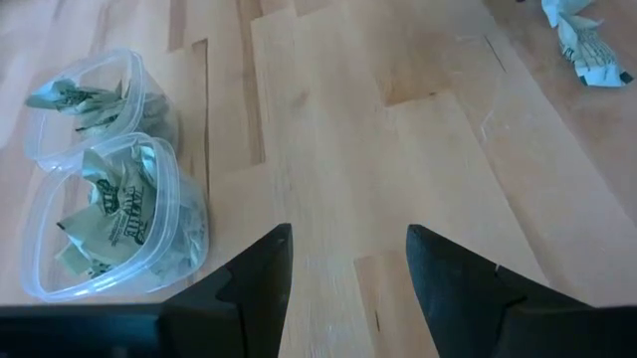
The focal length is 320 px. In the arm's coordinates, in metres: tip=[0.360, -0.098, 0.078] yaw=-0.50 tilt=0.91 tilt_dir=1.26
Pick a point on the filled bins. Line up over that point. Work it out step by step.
Filled bins: at (105, 215)
Spot straight below the gripper: (372, 286)
Gap right in the picture: about -0.131 m
Gap up in the picture: about 0.031 m
Picture right, in the arm's axes = (cos(yaw), sin(yaw)) = (cos(-0.50), sin(-0.50)) = (0.878, -0.479)
Picture up, in the arm's axes = (-sin(yaw), cos(yaw)) = (0.479, 0.878)
Move = gap right * picture right + gap up * picture up = -0.131 * (0.878, -0.479) + 0.031 * (0.479, 0.878) = (-0.100, 0.090) m
New position = tip + move = (0.360, -0.098) + (-0.100, 0.090) = (0.260, -0.008) m
Distance to move = sqrt((-0.100)^2 + 0.090^2) = 0.135 m
Lined up before moving (within 0.02 m)? 0.135 >= 0.02, so no
